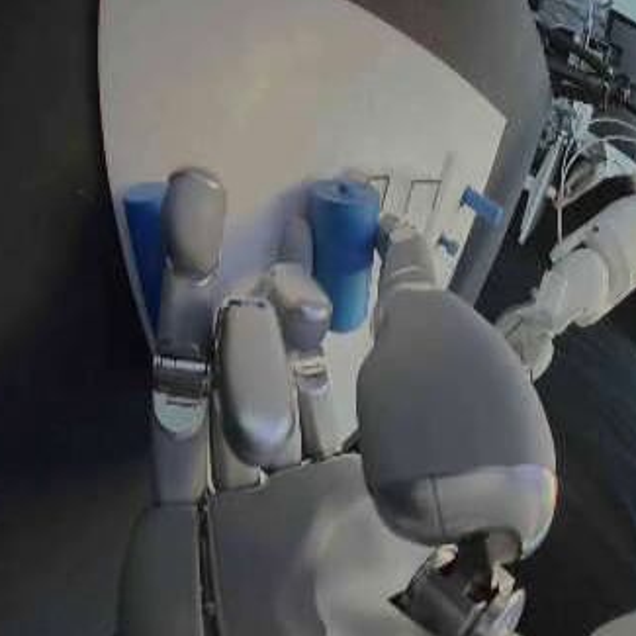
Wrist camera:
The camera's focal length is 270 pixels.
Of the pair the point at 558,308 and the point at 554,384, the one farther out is the point at 554,384.
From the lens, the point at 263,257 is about 12.3 cm away.
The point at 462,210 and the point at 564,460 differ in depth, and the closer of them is the point at 462,210.
